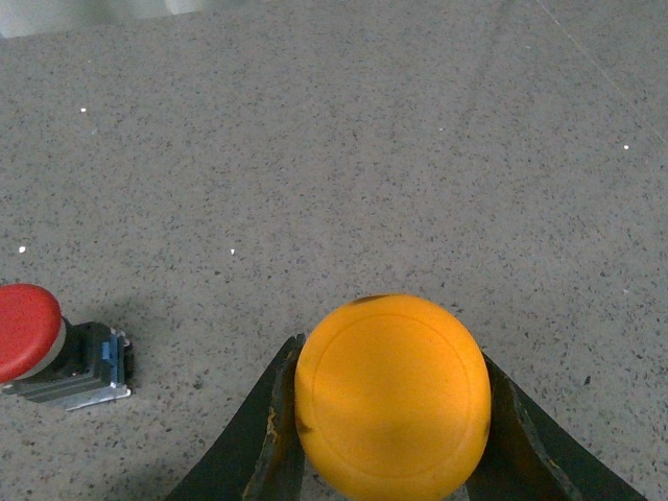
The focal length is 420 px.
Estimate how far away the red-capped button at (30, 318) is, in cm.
15.7
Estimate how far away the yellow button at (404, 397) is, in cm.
7.5
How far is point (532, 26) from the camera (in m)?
0.384
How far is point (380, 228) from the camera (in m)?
0.262
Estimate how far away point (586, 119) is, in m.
0.319
